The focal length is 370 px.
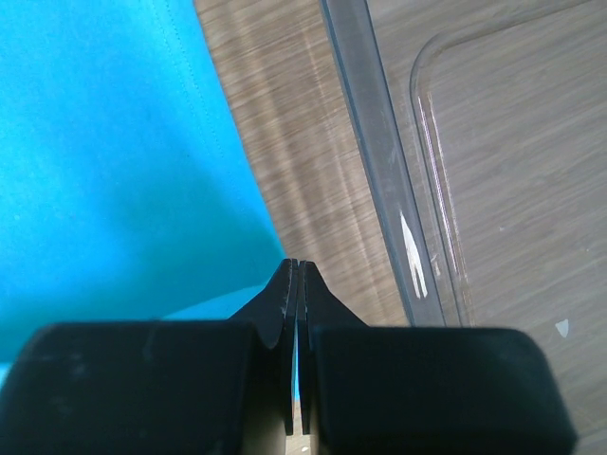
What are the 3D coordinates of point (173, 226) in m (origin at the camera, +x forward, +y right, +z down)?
(0.190, -0.068, -0.001)

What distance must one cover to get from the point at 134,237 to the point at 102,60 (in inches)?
3.34

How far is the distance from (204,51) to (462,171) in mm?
149

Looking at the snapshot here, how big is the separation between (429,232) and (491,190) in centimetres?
4.4

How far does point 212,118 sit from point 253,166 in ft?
0.10

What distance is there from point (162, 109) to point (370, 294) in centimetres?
14.9

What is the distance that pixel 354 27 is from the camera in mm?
183

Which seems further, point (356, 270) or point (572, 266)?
point (572, 266)

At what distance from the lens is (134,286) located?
0.19 metres

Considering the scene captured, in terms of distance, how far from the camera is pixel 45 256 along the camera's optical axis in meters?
0.18

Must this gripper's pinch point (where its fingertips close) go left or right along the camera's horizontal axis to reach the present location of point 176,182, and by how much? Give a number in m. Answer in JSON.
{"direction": "left", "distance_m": 0.062}

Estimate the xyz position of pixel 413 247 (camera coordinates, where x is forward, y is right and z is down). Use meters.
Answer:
(0.214, 0.063, 0.012)

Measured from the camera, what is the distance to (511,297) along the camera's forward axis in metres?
0.23

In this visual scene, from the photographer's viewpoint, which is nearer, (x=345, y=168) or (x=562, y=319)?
(x=345, y=168)

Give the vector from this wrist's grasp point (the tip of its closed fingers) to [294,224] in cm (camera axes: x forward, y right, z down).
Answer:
(5.1, -0.3, -2.0)

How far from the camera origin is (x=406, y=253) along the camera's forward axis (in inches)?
8.44

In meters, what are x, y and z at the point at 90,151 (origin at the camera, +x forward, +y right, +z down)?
(0.177, -0.103, -0.036)

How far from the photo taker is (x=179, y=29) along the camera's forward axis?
172 mm

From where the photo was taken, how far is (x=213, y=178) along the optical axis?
0.617 ft

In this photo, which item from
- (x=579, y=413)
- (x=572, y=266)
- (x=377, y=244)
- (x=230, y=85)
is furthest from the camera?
(x=579, y=413)

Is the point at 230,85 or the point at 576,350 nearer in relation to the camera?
the point at 230,85

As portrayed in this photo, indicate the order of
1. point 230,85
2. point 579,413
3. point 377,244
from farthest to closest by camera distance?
point 579,413, point 377,244, point 230,85

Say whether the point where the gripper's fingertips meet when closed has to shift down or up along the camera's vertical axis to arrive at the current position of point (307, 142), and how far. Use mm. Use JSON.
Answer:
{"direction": "up", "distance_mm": 62}

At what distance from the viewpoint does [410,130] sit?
0.651ft

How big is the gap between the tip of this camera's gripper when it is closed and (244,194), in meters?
0.06

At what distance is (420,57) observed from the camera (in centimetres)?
19.1

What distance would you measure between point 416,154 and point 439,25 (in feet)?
0.22
